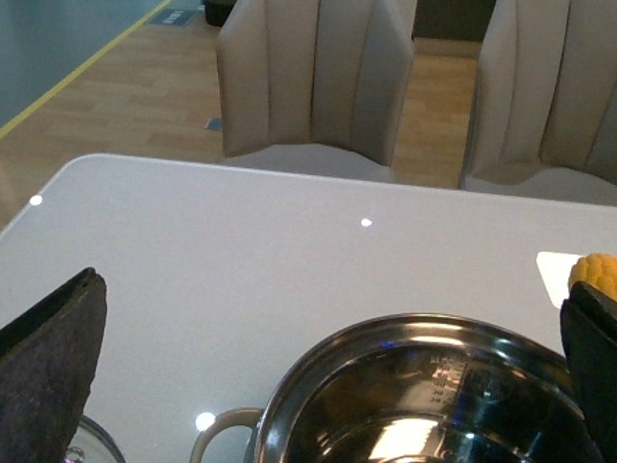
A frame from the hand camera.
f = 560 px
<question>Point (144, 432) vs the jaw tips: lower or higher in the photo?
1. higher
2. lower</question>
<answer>2.</answer>
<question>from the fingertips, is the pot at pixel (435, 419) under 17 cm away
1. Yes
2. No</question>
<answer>2.</answer>
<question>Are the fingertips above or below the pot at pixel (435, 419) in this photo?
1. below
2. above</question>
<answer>2.</answer>
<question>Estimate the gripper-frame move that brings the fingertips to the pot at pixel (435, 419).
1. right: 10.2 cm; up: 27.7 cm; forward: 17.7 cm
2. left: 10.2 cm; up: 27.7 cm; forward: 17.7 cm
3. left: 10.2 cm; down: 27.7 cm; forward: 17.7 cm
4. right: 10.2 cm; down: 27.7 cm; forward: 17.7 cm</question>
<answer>4.</answer>
